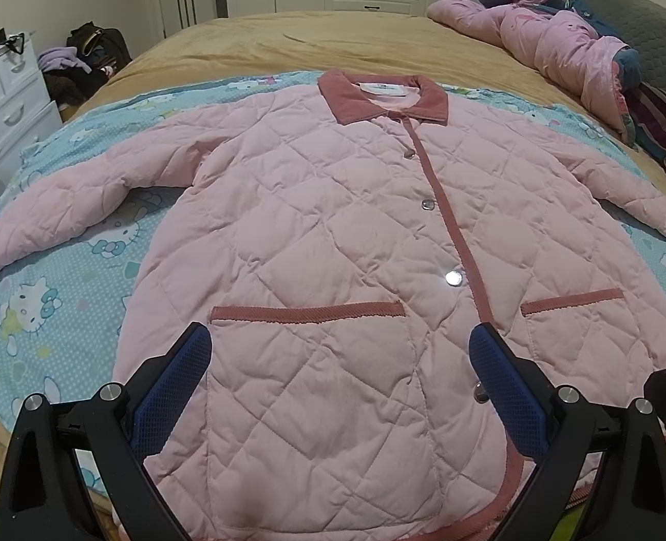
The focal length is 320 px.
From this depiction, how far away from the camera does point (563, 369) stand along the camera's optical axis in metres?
0.191

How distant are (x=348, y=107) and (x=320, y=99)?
0.176 ft

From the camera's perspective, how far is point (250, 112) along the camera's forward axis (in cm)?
42.6

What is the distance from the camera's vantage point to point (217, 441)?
178 millimetres

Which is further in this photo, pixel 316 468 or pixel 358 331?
pixel 358 331

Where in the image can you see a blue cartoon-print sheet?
(31, 294)

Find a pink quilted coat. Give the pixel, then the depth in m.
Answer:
[339, 232], 0.287 m

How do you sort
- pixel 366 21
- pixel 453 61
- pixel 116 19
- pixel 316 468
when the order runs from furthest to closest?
pixel 116 19 > pixel 366 21 > pixel 453 61 > pixel 316 468

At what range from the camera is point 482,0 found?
3.334 ft

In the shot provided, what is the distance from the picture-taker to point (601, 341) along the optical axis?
7.76 inches

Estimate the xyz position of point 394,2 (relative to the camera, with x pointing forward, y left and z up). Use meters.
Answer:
(1.877, -0.508, 2.200)

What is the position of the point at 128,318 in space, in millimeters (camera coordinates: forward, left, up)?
(221, 170, -44)

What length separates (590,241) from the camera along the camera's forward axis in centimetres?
27.6

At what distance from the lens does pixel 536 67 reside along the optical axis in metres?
0.826

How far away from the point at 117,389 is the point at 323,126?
0.431m

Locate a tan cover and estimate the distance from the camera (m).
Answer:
(339, 37), 0.866 m

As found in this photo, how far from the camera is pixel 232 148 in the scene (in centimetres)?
36.3

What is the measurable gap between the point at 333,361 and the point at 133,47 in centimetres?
333.1

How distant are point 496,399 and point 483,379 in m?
0.012

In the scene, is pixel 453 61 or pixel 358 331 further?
pixel 453 61
